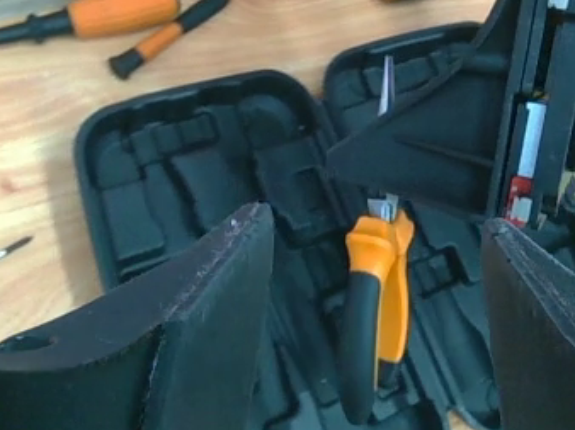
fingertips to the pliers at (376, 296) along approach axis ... 53 millimeters
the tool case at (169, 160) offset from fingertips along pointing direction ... 148 millimeters
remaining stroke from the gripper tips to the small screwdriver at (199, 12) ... 253 millimeters
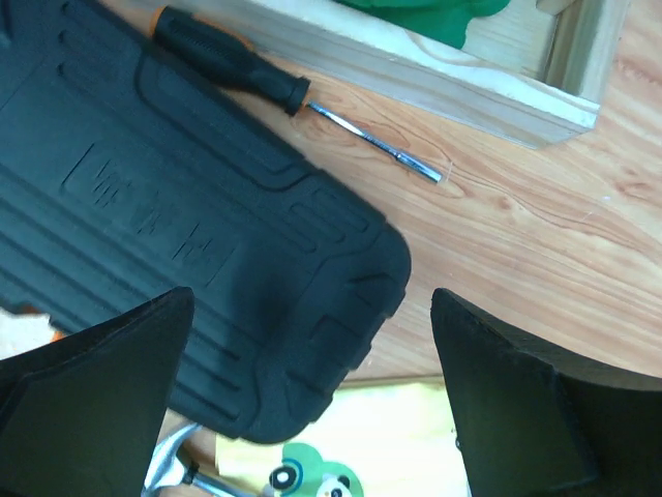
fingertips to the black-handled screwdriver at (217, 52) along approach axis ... 147 millimeters
